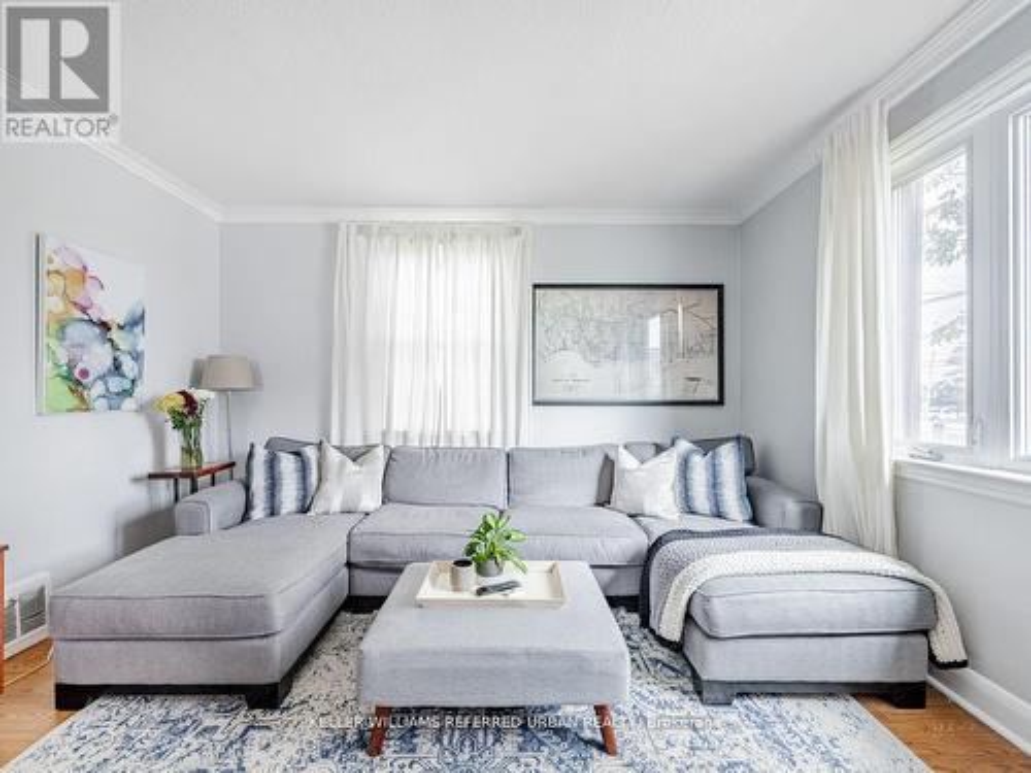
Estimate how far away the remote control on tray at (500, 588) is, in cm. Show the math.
Opposite edges: (475, 591), (520, 584)
Real size ≈ 18.0 cm
Apparent size = √((520 - 475)² + (591 - 584)²) = 46 px
Focal length ≈ 540 px
Distance = focal length × real size / apparent size = 540 × 18.0 / 46 = 211.3 cm
